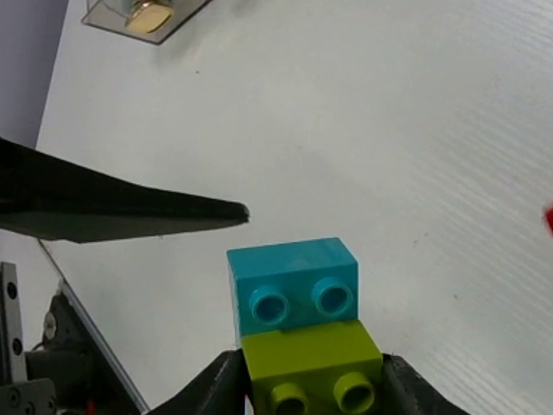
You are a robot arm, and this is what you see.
Seen from the camera, the cyan lego at (290, 284) lies at a depth of 5.5 in.
From the image, the width of the cyan lego at (290, 284) is estimated at 1.2 in.
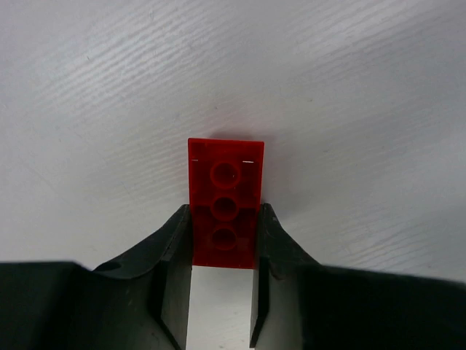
Seen from the camera, the red lego lies at a depth of 5.0 in.
From the image, the width of the red lego is estimated at 1.3 in.
